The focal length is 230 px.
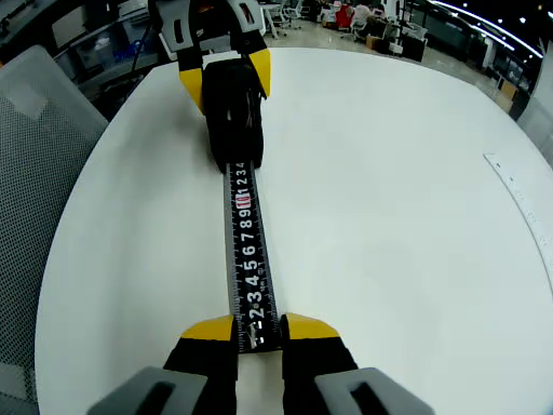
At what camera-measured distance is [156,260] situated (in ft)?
0.479

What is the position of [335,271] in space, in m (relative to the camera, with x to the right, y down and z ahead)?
(0.040, 0.043, 0.147)

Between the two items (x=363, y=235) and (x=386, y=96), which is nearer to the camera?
(x=363, y=235)

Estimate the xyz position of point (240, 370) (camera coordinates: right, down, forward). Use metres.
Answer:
(-0.019, 0.094, 0.107)

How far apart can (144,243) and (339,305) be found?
14.8 centimetres

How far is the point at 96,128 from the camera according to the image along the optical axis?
0.831 feet

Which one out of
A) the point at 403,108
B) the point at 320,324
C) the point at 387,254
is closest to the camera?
the point at 320,324

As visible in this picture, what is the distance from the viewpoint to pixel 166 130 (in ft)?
0.807

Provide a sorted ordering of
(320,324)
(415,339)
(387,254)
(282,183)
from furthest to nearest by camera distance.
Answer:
(282,183)
(387,254)
(415,339)
(320,324)

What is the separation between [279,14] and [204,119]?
5027 mm

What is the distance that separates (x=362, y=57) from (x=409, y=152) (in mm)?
414

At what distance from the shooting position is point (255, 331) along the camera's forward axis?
10.9 cm

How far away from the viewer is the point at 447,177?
0.209 metres

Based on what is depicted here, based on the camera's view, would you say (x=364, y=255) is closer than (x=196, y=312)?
No

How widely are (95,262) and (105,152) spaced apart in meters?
0.159

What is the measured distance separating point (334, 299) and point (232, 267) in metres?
0.068

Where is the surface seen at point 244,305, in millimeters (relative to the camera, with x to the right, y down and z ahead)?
(-17, 54, 118)

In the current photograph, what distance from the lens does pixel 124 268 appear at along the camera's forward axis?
14.0 centimetres

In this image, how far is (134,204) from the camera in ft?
0.577

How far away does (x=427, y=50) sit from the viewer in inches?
144.83

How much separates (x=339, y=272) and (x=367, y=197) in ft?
0.248

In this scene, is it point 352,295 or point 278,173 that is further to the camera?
point 278,173

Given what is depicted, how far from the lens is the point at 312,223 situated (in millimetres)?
170
